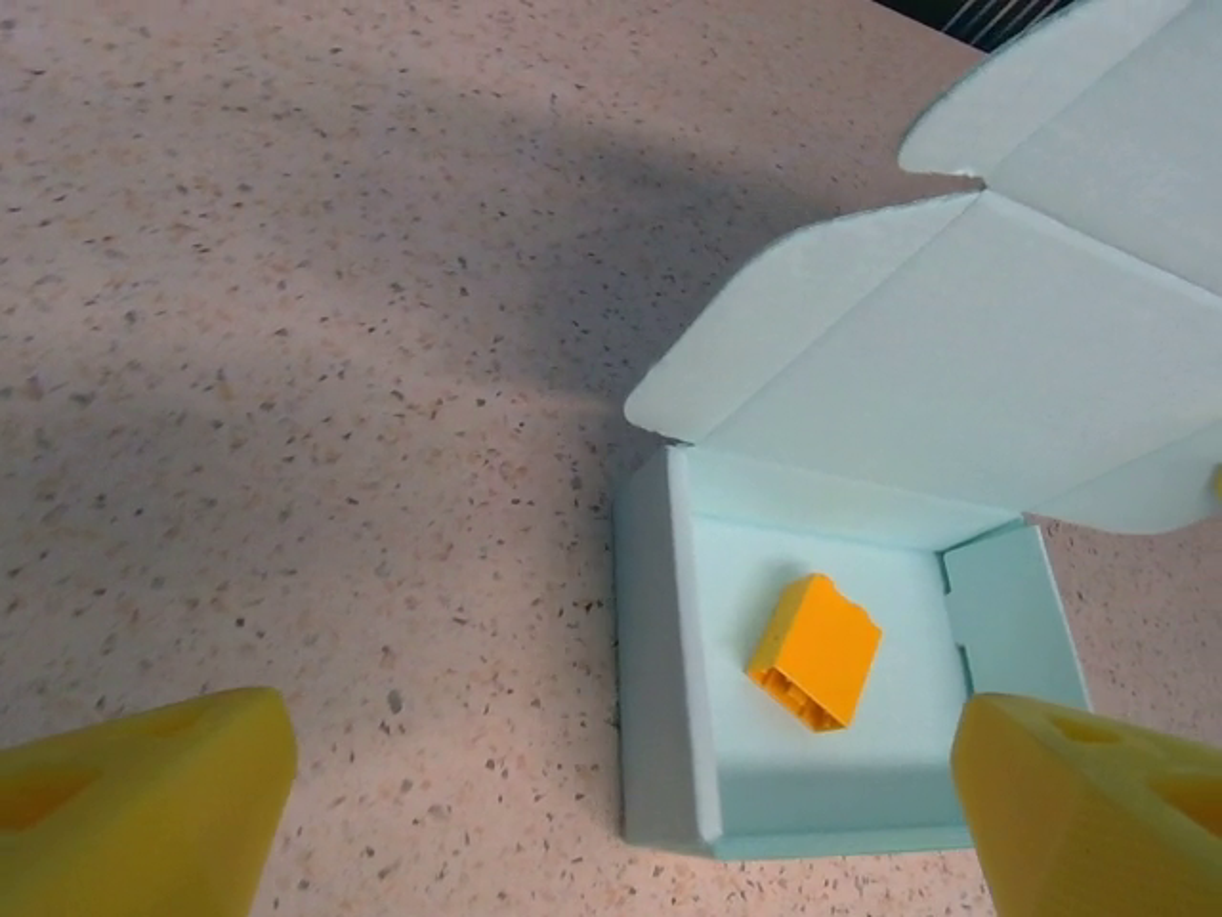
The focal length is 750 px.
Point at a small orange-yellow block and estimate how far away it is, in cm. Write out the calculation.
Pixel: (816, 648)
Edges: (790, 712), (844, 598)
Apparent size = √((844 − 790)² + (712 − 598)²) = 126 px
True size ≈ 4.1 cm
Depth = focal length × true size / apparent size = 750 × 4.1 / 126 = 24.4 cm
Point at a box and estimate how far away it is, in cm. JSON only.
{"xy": [919, 373], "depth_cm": 17.9}
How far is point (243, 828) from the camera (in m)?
0.084
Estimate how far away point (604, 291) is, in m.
0.276
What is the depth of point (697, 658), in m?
0.183
